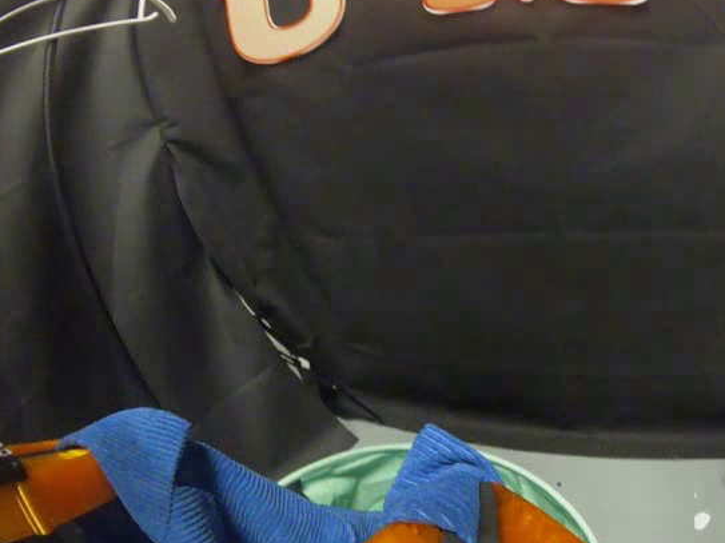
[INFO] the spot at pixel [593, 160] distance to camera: 64.2 centimeters.
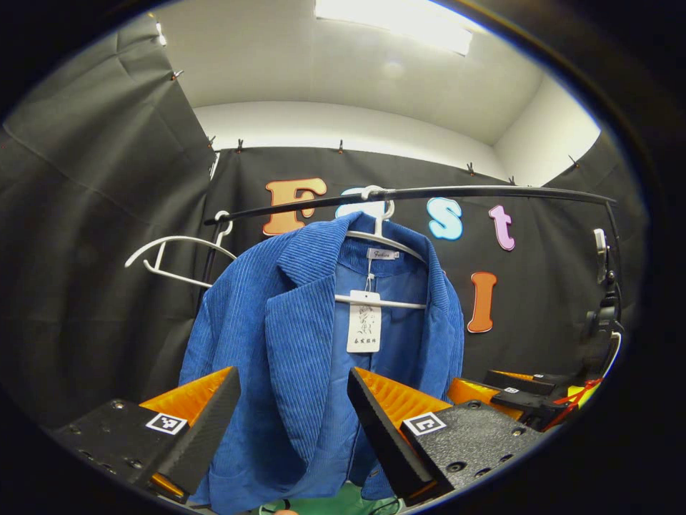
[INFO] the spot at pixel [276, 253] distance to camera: 24.5 centimeters.
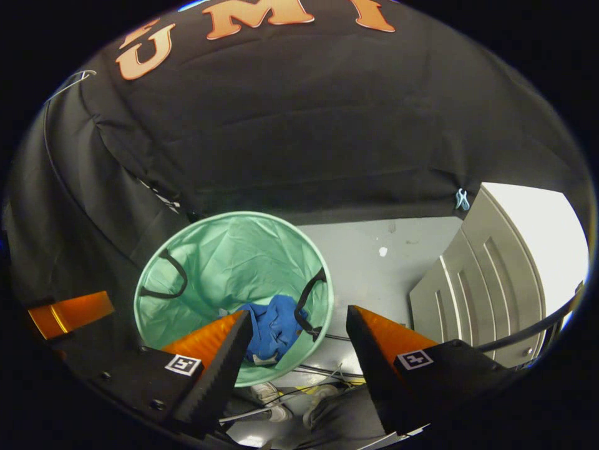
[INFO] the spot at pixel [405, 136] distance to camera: 74.7 centimeters.
